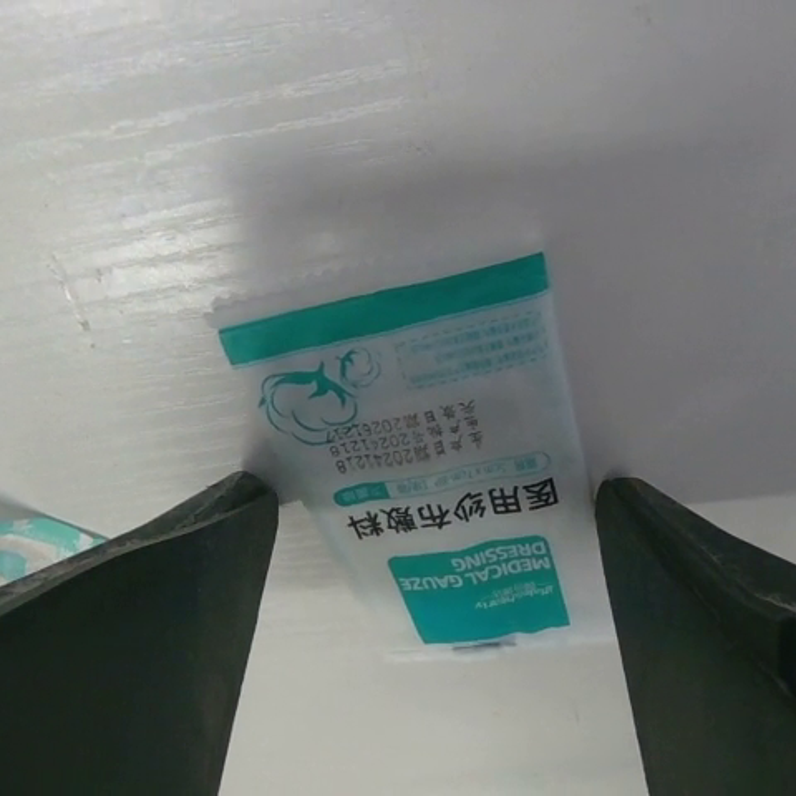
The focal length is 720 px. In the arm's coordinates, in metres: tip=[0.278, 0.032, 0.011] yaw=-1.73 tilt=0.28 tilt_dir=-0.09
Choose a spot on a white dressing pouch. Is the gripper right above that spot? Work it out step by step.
White dressing pouch: pixel (408, 382)
Going straight down, the gripper lands at: (433, 482)
Error right in the picture ≈ -0.004 m
Error up in the picture ≈ 0.025 m
Picture right, in the arm's axes = (cos(yaw), sin(yaw)) = (cos(-1.73), sin(-1.73)) = (-0.159, -0.987)
Picture up, in the arm's axes = (-sin(yaw), cos(yaw)) = (0.987, -0.159)
Move = error right · picture right + error up · picture up = -0.004 · (-0.159, -0.987) + 0.025 · (0.987, -0.159) = (0.025, 0.000) m
New position = tip + move = (0.278, 0.032) + (0.025, 0.000) = (0.303, 0.032) m
Length of the move = √(0.025² + 0.000²) = 0.025 m
Lined up (within 0.02 m)? 0.025 ≥ 0.02, so no
